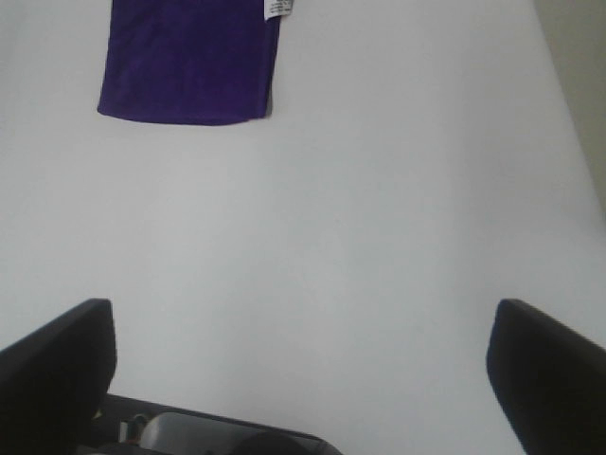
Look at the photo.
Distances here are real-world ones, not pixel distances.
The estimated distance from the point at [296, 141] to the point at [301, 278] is 4.7 inches.
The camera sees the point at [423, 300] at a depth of 14.7 inches.
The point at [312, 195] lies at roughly 16.1 inches from the camera.
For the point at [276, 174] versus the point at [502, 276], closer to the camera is the point at [502, 276].
